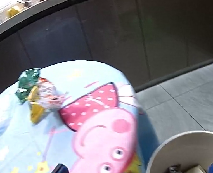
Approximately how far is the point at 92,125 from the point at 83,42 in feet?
2.53

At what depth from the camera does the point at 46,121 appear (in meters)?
0.33

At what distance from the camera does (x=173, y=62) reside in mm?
1195

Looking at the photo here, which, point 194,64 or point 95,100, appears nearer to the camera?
point 95,100

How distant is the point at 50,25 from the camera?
2.849ft

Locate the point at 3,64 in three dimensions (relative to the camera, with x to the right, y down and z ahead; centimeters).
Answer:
(-61.1, -15.3, 87.7)

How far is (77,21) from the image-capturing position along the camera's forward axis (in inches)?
35.31

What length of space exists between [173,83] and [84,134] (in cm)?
109.3

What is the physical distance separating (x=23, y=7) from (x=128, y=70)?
1.01 m

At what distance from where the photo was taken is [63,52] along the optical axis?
3.146ft

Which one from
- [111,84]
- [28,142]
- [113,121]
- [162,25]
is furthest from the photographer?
[162,25]

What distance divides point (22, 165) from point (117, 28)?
34.88 inches

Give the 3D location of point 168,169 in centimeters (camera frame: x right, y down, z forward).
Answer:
(14.2, 19.4, 34.9)

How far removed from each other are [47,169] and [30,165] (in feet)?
0.13

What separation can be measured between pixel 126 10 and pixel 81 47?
329 mm

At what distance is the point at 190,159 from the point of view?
0.35 meters

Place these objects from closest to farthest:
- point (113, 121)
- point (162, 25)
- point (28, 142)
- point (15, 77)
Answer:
point (113, 121), point (28, 142), point (15, 77), point (162, 25)

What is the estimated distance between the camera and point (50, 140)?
27.8 centimetres

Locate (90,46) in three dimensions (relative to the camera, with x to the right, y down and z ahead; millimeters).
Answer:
(-97, -235, 986)

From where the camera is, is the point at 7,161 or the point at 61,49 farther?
the point at 61,49

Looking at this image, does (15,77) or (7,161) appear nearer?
(7,161)

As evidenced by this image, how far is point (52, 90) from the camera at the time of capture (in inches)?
14.22

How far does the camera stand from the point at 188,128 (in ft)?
2.80
